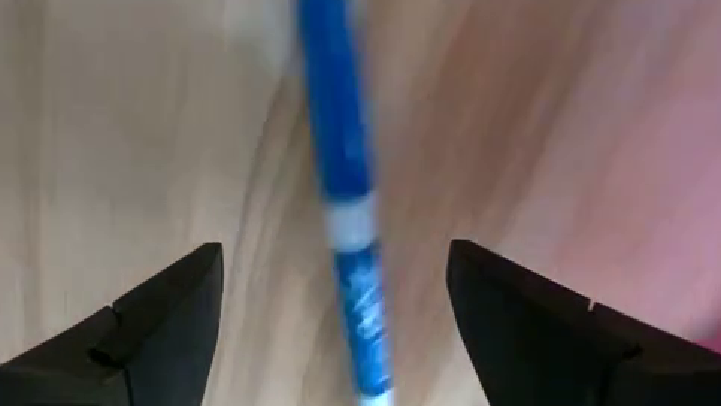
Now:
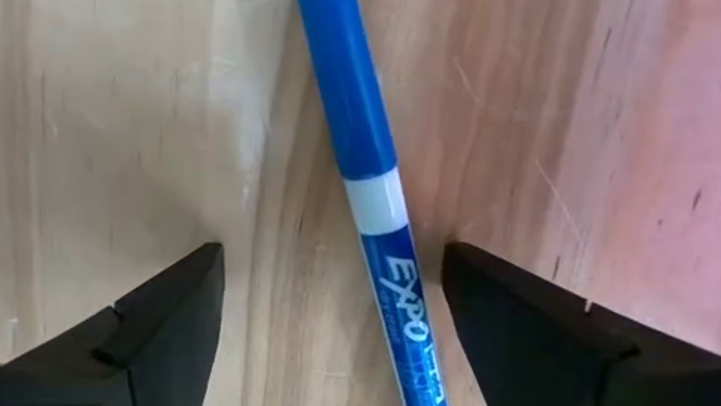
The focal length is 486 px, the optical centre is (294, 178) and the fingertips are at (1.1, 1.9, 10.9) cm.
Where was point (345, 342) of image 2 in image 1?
[310, 320]
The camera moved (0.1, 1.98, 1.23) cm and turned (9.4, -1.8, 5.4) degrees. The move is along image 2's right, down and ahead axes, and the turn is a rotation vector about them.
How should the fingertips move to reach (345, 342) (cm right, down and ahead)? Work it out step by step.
Match in image 1: (310, 320)
Lens distortion: small
Corrected for the turn = (310, 320) rotated by (-9.4, 1.8, -5.4) degrees = (345, 409)
Shift in y = 409 − 342 = 67 px
Pixels from centre = 409 − 178 = 231 px
Depth = (focal length × move down − pixels from centre × move ahead) / shift = (486 × 1.98 − 231 × 1.23) / 67 = (962.28 − 284.13) / 67 = 678.15 / 67 = 10.1 cm
Right of the camera = (x − centre x) × depth / focal length = (345 − 294) × 10.1 / 486 = 1.1 cm
Down from the camera = (y − centre y) × depth / focal length = (342 − 178) × 10.1 / 486 = 3.4 cm
Offset = (right, down, depth) − fingertips = (1.1, 3.4, 10.1) − (1.1, 1.9, 10.9) = (0.0, 1.5, -0.8) cm
Between the fingers? maybe
